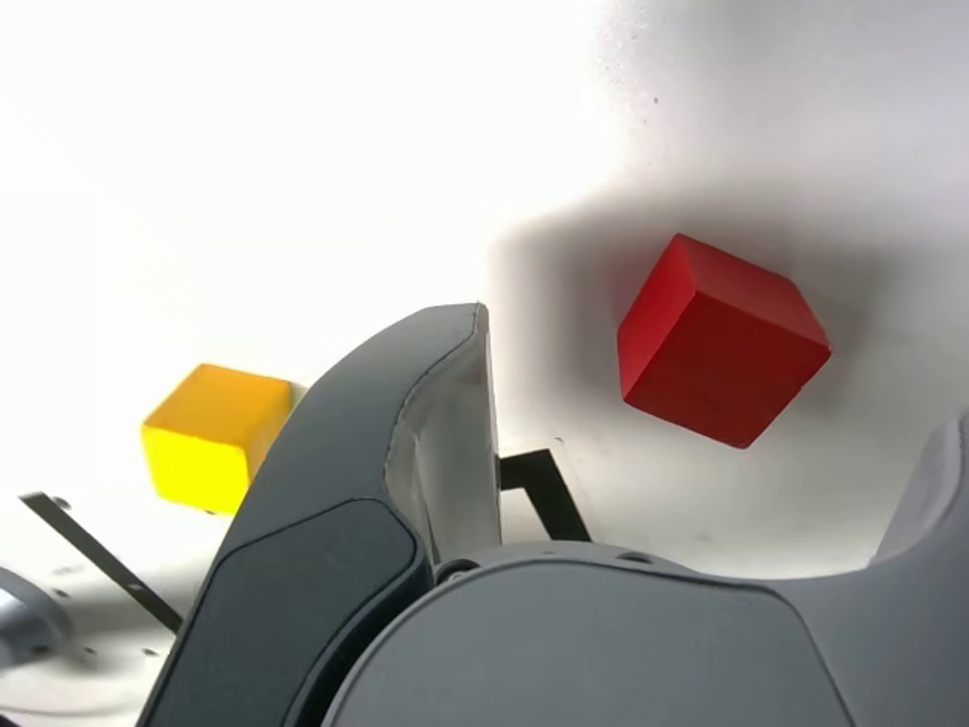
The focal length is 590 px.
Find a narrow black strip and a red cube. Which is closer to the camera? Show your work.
Narrow black strip: pixel (94, 558), depth ≈ 34.1 cm
Red cube: pixel (722, 341), depth ≈ 15.2 cm
Depths: 15.2 < 34.1
Closer to the camera: red cube
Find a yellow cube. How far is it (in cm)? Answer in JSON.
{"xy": [215, 433], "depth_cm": 21.0}
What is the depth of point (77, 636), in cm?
40.4
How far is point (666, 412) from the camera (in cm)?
16.8
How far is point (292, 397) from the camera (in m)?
0.243
